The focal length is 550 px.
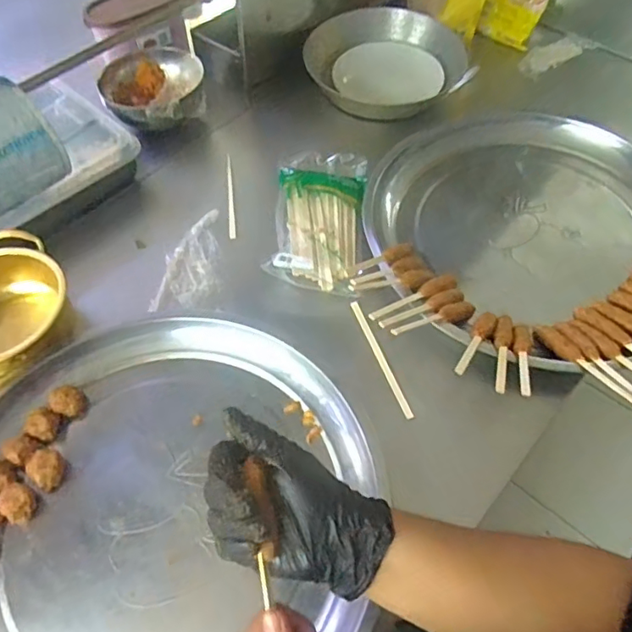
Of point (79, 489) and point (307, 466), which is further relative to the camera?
point (79, 489)

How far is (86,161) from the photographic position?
878 millimetres

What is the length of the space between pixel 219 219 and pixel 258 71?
0.956ft

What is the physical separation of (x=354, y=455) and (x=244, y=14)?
28.57 inches

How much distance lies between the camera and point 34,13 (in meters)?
1.212

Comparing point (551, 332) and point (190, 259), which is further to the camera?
point (190, 259)

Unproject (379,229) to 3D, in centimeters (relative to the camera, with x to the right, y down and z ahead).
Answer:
(9.1, -12.5, 79.5)

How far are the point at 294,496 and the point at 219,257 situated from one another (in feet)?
1.630

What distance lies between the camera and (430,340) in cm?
72.0

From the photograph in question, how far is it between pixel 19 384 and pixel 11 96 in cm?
36.5

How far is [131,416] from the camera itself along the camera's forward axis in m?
0.670

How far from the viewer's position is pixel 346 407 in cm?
62.8

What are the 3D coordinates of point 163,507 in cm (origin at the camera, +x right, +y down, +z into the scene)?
(-16.8, 21.2, 60.8)

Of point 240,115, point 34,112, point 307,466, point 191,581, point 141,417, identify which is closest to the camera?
point 307,466

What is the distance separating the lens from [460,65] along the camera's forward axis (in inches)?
40.31

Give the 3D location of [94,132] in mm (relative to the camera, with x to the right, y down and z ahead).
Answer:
(-353, -292, 877)

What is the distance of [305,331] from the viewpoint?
78.4cm

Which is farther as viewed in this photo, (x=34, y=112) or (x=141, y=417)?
(x=141, y=417)

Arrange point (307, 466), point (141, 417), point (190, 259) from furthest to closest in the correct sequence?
point (190, 259)
point (141, 417)
point (307, 466)

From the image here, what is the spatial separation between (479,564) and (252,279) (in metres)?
0.511

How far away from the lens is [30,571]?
1.874 feet

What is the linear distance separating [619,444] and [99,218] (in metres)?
1.586

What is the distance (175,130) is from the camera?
991mm
